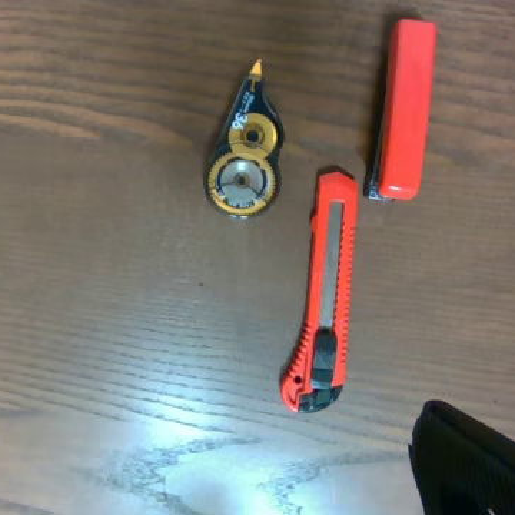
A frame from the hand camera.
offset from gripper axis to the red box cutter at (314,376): 2.9 inches right and 4.6 inches down
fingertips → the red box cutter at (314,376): 8.1 inches
